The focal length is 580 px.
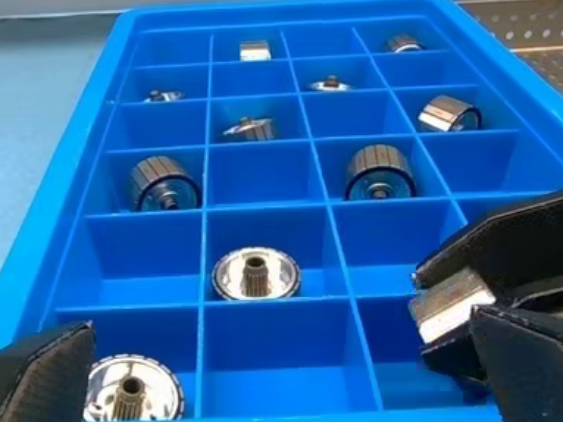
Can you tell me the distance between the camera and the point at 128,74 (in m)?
0.372

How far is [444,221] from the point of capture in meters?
0.261

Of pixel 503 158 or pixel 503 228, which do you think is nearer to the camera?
pixel 503 228

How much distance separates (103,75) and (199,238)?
13.5cm

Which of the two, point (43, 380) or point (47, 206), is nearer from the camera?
point (43, 380)

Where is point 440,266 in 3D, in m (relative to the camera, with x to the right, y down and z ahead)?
(0.050, 0.018, 0.187)

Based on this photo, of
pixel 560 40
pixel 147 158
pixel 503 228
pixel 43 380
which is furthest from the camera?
pixel 560 40

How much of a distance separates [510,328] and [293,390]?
0.137 metres

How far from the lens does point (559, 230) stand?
0.178 m

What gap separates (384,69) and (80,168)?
0.222m

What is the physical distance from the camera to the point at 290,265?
242 millimetres

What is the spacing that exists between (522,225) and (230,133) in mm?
194

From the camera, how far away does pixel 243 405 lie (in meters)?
0.210

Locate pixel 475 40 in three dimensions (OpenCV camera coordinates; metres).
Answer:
(0.116, -0.103, 0.369)

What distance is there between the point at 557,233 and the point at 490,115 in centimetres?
16.4

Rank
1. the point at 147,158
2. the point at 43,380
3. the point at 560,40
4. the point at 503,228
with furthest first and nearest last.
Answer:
the point at 560,40 > the point at 147,158 > the point at 503,228 > the point at 43,380

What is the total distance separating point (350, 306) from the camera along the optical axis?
204 mm

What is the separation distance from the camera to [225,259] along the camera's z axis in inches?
9.39

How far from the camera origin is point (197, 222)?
0.825ft

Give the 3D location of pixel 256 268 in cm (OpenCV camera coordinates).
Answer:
(-1.0, 2.3, 23.3)

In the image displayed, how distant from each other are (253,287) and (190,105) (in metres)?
0.145

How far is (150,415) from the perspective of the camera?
171 millimetres

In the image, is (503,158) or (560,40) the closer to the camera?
(503,158)
